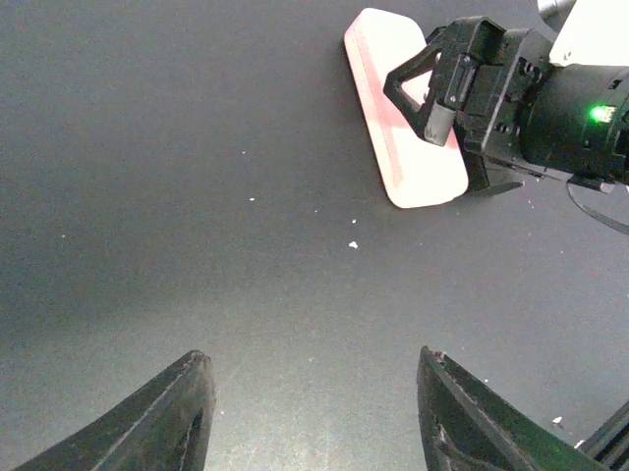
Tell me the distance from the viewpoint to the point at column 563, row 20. It's roughly 22.1 centimetres from the lens.
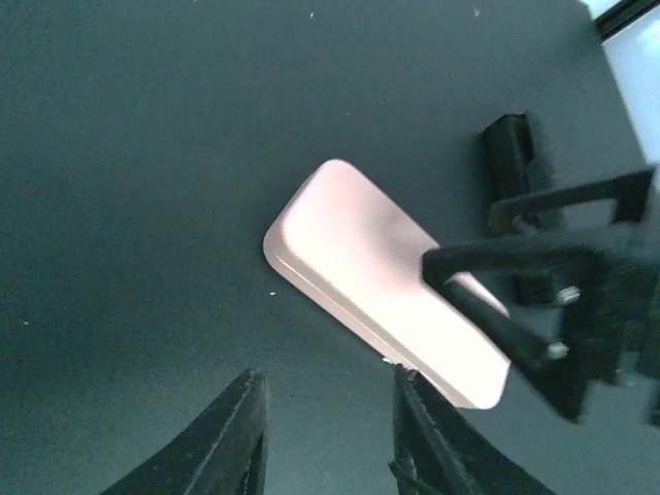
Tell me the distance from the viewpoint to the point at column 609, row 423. It's roughly 33.1 centimetres from the lens.
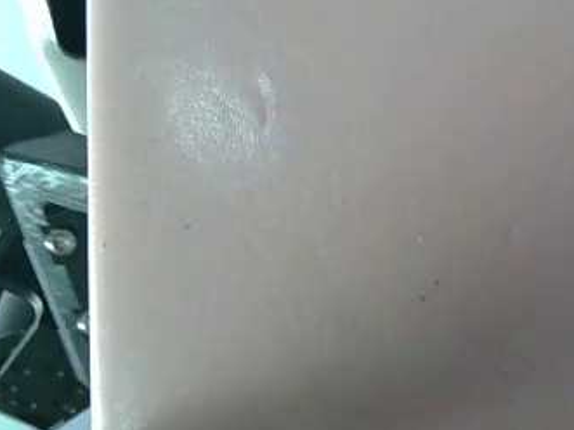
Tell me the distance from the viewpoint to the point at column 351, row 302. It's roughly 7.7 centimetres from the lens.
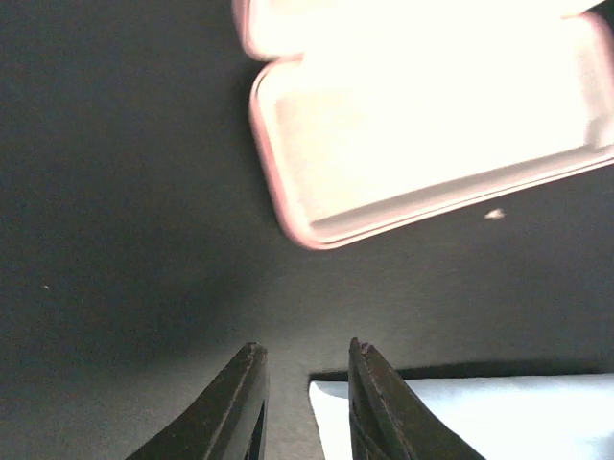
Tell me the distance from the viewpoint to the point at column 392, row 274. It's roughly 15.2 centimetres from the lens.
